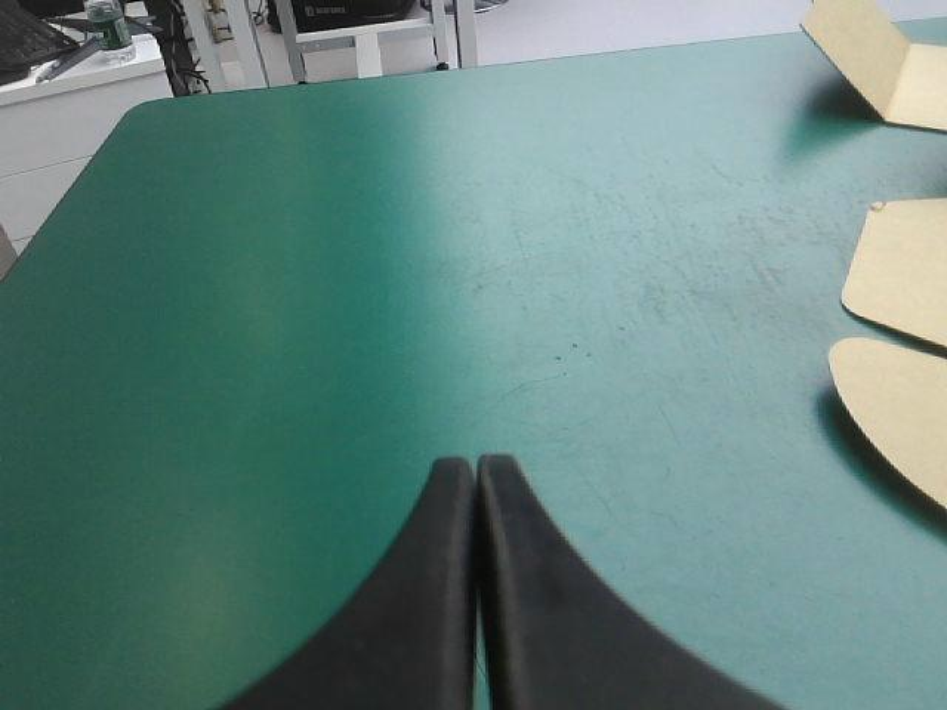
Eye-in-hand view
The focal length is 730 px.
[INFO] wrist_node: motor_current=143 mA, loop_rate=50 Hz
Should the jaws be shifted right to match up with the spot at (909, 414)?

Yes

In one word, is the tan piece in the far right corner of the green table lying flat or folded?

Folded

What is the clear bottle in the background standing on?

A white surface

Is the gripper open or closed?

Closed

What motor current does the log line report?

The log line reports a motor current of 143 mA.

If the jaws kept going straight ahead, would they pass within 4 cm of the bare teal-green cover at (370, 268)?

No

